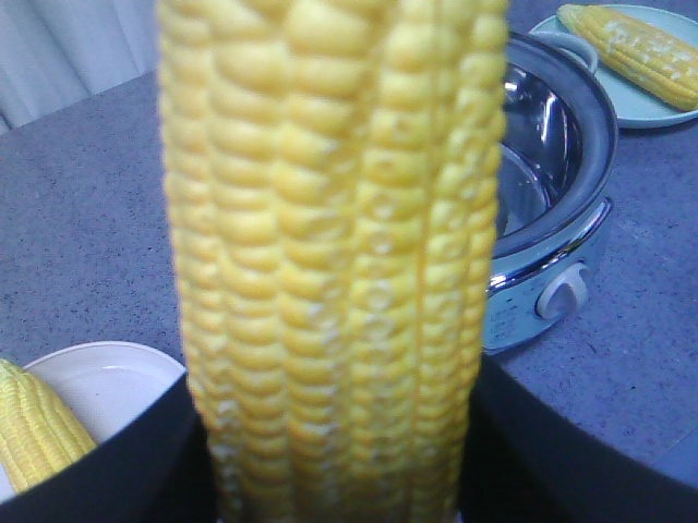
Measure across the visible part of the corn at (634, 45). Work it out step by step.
True size ~ 5.1 cm
Edge pixels: (619, 73), (646, 24)
Apparent size = sqrt((646 - 619)**2 + (73 - 24)**2) = 56 px
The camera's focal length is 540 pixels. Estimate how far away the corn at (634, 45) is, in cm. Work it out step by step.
Distance from the camera = focal length * true size / apparent size = 540 * 5.1 / 56 = 49.2 cm
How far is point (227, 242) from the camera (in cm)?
7.4
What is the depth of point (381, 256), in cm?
7.4
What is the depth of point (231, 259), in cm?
7.5
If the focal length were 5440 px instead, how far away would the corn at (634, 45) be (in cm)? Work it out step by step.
Distance from the camera = focal length * true size / apparent size = 5440 * 5.1 / 56 = 495.4 cm
